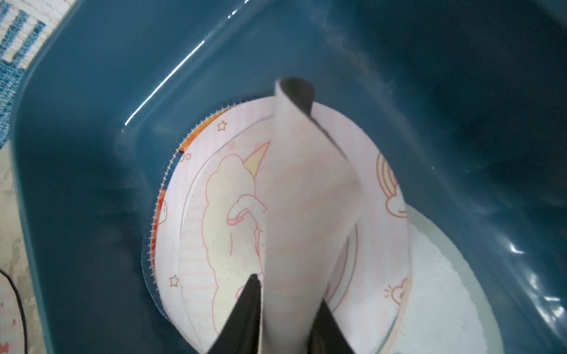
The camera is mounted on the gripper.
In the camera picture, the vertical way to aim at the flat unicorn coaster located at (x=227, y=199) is up.
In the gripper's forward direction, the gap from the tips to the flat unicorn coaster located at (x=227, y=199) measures 2.1 inches.
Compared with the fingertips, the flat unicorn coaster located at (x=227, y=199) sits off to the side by 1.5 inches to the left.
